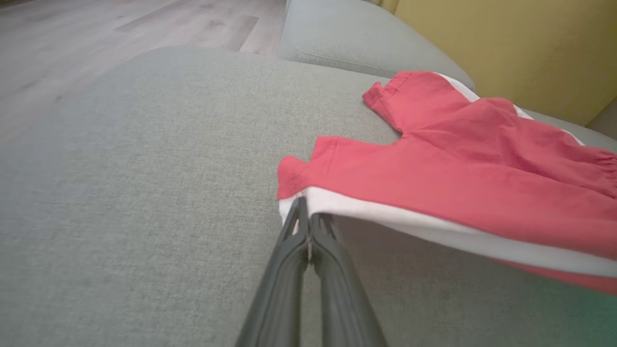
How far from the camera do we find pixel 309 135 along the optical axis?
0.237 meters

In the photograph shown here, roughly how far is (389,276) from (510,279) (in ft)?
0.328

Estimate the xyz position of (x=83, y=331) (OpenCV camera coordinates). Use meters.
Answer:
(-0.117, 0.078, 0.115)

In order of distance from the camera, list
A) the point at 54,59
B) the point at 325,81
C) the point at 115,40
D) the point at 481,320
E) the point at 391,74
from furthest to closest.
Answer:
1. the point at 115,40
2. the point at 54,59
3. the point at 391,74
4. the point at 325,81
5. the point at 481,320

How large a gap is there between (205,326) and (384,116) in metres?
0.268

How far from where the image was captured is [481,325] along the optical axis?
0.497ft

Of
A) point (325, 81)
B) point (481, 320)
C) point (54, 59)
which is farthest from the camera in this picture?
point (54, 59)

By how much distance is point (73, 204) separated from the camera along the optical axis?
0.153 m

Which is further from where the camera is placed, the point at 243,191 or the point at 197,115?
the point at 197,115

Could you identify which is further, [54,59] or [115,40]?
[115,40]

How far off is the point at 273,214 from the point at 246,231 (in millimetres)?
23

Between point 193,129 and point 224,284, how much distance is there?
14.7cm

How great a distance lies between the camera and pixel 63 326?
11.4 centimetres

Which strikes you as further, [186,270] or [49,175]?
[49,175]

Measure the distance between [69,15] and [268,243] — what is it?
2.178 metres

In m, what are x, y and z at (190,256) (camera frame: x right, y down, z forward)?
(-0.074, 0.046, 0.145)

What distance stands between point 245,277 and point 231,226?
3.6cm

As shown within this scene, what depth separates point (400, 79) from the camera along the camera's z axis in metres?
0.331

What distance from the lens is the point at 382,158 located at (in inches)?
7.83

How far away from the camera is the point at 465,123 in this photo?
0.828 feet

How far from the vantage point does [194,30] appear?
148.6 cm

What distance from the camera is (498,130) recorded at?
0.842ft

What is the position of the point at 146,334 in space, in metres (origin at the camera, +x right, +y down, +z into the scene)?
(-0.086, 0.080, 0.120)
